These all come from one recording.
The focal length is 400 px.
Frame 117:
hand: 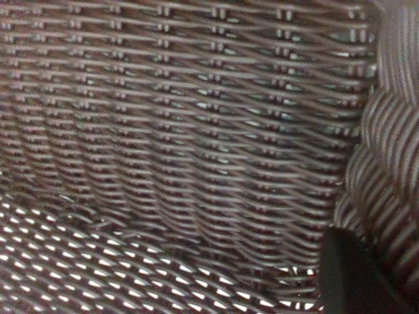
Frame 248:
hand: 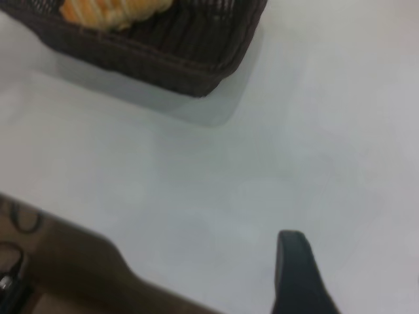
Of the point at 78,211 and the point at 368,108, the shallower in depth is the point at 78,211.
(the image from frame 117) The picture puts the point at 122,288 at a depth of 19.0 centimetres.
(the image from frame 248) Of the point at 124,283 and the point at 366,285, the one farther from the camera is the point at 124,283.
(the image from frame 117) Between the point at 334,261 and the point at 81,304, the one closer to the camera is the point at 334,261.
